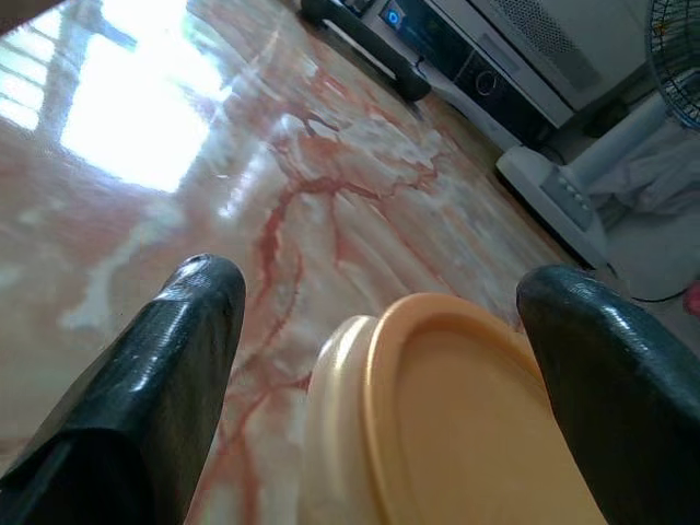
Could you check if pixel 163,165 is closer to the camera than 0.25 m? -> yep
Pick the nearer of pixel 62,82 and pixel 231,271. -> In the depth comparison of pixel 62,82 and pixel 231,271, the closer one is pixel 231,271.
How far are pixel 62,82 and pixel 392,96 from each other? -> As the crow flies, pixel 62,82 to pixel 392,96 is 0.448 m.
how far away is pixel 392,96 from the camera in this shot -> The depth of pixel 392,96 is 0.580 m.
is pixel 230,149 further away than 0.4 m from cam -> nope
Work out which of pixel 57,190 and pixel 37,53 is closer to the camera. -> Measured from the camera, the closer of pixel 57,190 and pixel 37,53 is pixel 57,190.
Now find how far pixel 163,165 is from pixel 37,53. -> The actual distance between pixel 37,53 and pixel 163,165 is close to 0.071 m.
